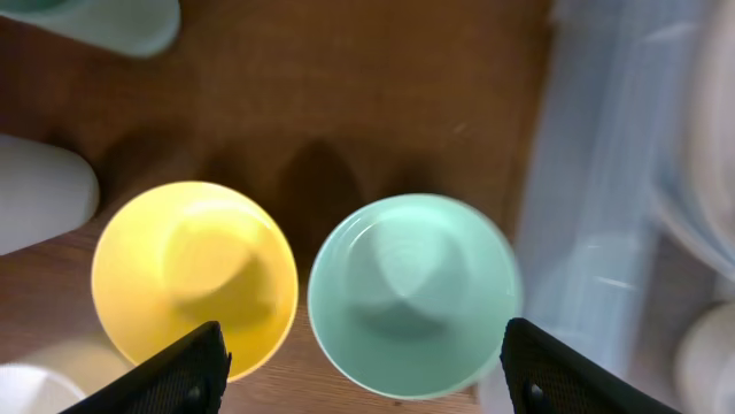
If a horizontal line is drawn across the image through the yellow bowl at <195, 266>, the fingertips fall below it.
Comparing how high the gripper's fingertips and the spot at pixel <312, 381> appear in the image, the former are higher.
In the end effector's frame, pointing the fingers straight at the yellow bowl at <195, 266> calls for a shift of 11.9 centimetres to the left and 7.7 centimetres down.
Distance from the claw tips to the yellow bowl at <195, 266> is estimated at 20.0 centimetres.
